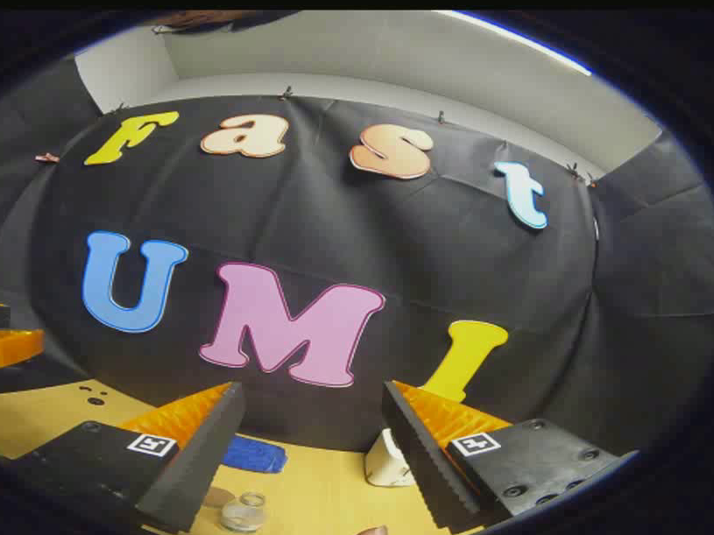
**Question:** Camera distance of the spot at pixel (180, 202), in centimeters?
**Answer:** About 56.3 cm

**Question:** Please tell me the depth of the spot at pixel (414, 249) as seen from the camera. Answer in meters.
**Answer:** About 0.701 m

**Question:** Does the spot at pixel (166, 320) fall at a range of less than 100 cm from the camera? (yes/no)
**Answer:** Yes

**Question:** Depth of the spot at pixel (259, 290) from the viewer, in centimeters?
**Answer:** About 63.2 cm

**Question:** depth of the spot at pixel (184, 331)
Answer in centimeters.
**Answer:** About 56.9 cm

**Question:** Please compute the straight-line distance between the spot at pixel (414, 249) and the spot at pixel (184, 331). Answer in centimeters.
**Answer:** About 62.3 cm

